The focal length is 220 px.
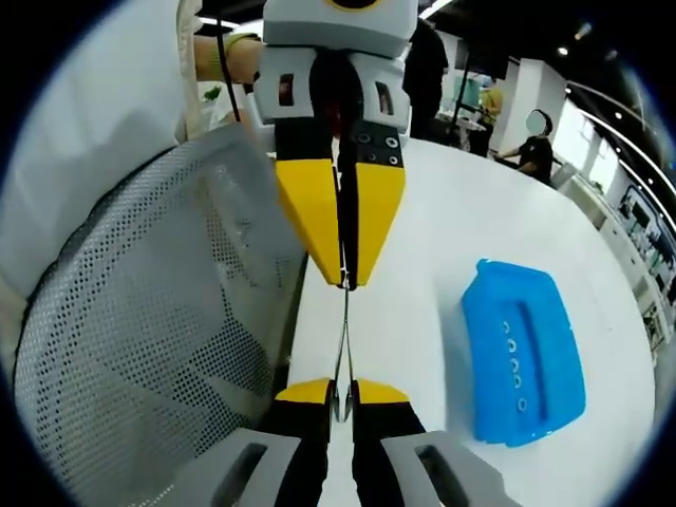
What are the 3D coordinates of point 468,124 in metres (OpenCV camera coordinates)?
(1.127, -1.297, 1.420)

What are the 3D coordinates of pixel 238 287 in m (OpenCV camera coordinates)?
(-0.090, 0.015, 0.180)

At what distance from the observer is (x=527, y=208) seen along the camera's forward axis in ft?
1.286

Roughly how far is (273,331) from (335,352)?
0.208 feet

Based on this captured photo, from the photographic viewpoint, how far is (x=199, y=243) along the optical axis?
15.0 centimetres

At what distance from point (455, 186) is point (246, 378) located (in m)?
0.475

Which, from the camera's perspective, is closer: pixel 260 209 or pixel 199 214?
pixel 199 214

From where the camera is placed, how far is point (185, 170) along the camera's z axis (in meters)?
0.130

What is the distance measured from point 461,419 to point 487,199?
1.391ft

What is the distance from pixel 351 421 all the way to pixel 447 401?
8.2 centimetres

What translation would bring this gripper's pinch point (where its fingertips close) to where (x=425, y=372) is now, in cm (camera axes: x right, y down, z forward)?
(6.7, 2.5, 4.0)

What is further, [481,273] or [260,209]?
[260,209]

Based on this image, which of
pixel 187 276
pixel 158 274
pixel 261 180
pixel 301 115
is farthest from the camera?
pixel 261 180

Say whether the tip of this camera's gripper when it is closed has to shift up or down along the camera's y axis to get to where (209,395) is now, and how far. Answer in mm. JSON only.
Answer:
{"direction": "down", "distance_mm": 38}

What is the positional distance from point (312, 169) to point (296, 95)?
0.131 ft

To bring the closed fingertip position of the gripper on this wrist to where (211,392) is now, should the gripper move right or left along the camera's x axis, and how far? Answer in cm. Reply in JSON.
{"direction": "left", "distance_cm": 10.7}

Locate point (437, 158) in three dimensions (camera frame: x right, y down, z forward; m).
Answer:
(0.255, -0.295, 0.497)

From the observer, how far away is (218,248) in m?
0.165

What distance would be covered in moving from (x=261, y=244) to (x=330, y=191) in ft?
0.483

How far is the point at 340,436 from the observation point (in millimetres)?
131

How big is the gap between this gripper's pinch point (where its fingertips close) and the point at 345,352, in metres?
0.051

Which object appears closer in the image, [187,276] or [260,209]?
[187,276]

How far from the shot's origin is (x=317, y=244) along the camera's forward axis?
77 mm

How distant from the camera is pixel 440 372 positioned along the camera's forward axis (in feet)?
0.543

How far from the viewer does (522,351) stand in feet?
0.558

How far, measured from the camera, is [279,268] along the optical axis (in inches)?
8.63

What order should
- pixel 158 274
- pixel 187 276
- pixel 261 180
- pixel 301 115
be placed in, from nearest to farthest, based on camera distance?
1. pixel 301 115
2. pixel 158 274
3. pixel 187 276
4. pixel 261 180
